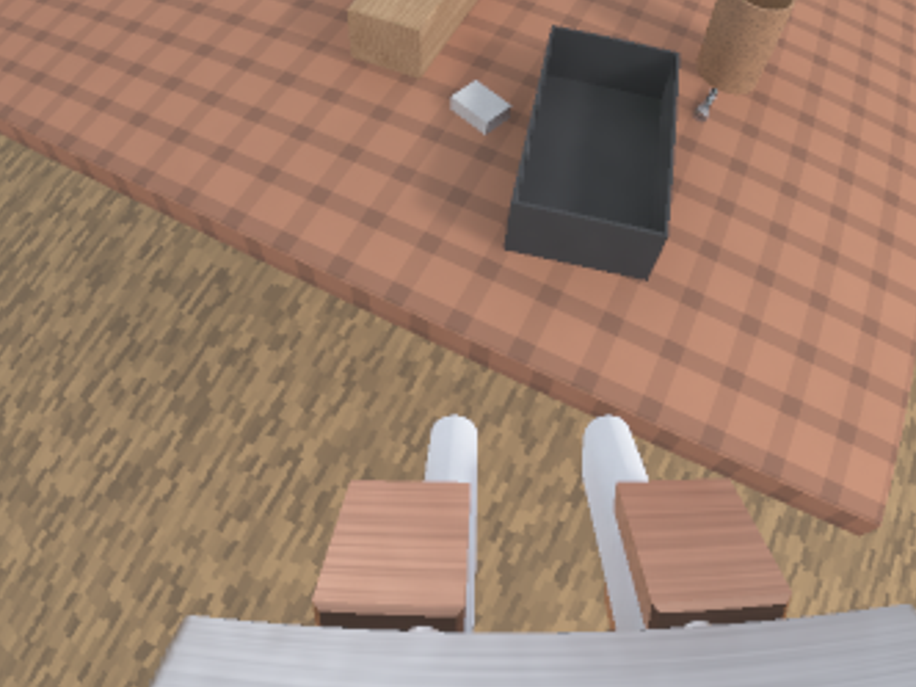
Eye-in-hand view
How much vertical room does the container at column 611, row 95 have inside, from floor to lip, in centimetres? 4.6
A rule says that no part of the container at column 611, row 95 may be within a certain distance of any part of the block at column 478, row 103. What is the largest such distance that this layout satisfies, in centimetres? 1.6
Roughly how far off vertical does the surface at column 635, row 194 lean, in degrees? 89
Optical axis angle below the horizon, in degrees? 64
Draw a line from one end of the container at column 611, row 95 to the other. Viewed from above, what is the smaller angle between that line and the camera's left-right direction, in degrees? 77
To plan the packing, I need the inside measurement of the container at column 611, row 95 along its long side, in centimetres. 15.5
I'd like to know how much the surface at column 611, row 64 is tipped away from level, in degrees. 90
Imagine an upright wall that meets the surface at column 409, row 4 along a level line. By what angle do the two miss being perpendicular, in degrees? 0
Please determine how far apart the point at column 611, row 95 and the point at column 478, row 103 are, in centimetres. 10.0
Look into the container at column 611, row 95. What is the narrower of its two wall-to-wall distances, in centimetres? 8.6
